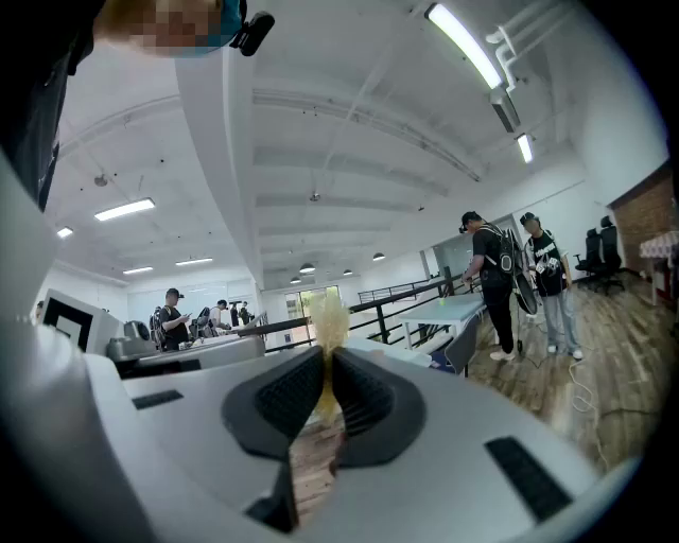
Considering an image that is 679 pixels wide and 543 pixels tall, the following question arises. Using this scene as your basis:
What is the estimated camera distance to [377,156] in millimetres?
2749

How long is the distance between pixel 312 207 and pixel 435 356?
13.549ft

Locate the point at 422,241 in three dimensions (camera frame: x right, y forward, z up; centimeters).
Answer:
(341.6, 538.8, 109.0)

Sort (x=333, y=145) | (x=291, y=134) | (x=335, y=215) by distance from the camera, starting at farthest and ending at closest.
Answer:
(x=335, y=215)
(x=333, y=145)
(x=291, y=134)

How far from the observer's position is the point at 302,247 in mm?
6085

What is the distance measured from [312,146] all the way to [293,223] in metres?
2.617

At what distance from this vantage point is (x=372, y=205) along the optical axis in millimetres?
4697

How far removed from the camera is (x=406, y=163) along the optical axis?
302.1 centimetres

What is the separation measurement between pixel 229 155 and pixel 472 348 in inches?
87.07

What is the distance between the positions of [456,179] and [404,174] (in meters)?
1.931

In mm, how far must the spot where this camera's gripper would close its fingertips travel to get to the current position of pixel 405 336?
2032

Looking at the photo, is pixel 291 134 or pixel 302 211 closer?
pixel 291 134

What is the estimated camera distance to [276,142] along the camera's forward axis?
2.081 metres

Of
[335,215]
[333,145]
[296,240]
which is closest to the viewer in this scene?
[333,145]

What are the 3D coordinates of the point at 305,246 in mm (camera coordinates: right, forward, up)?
(-973, 6106, 936)

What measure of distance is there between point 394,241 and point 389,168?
12.344 ft

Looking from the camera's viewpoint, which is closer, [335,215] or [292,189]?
[292,189]

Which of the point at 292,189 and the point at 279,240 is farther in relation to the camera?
the point at 279,240

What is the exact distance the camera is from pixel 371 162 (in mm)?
2930

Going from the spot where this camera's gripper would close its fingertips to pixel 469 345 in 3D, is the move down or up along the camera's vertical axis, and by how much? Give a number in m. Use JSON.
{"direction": "down", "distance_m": 0.487}

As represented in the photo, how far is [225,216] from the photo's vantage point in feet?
4.814

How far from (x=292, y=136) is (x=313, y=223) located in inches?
119.63

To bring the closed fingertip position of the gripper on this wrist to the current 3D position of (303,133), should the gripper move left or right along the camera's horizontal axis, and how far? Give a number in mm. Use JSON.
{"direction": "left", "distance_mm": 398}

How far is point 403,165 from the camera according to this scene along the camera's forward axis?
309.6 centimetres

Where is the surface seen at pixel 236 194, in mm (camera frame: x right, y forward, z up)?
(-825, 1214, 670)

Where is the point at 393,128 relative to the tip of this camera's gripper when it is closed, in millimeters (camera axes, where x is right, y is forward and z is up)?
(968, 1777, 2225)

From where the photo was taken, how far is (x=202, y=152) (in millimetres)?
694
